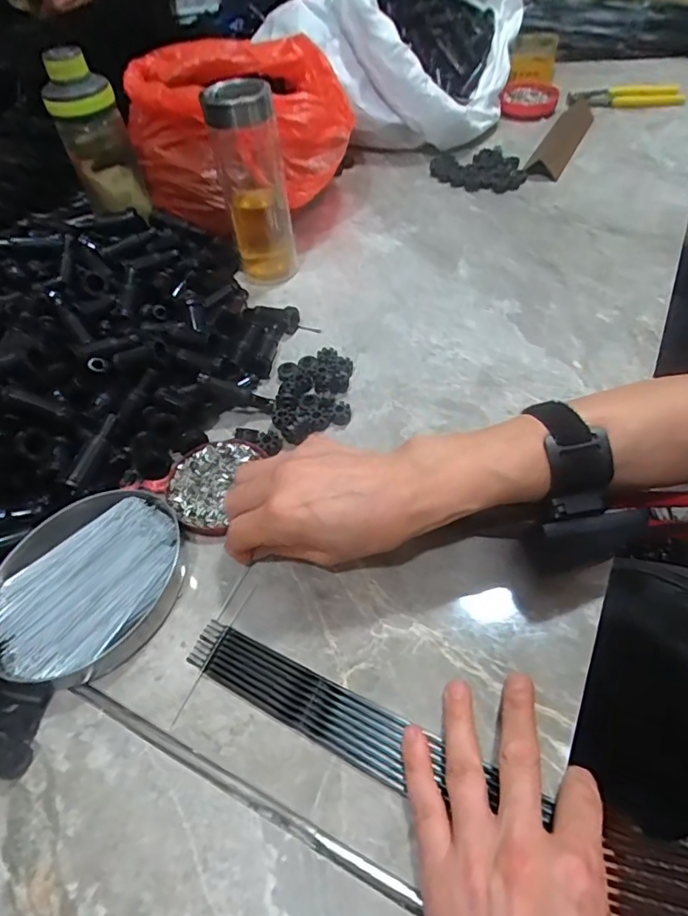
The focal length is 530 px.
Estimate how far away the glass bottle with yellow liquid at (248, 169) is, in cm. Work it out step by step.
Endpoints: (230, 80), (280, 283)
Real span ≈ 21.3 cm
Span in pixels = √((280 - 230)² + (283 - 80)²) = 209 px
Distance = focal length · real span / span in pixels = 530 · 21.3 / 209 = 54.0 cm
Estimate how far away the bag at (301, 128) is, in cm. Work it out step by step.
Endpoints: (127, 125), (354, 125)
Real span ≈ 27.8 cm
Span in pixels = 354 - 127 = 227 px
Distance = focal length · real span / span in pixels = 530 · 27.8 / 227 = 64.9 cm
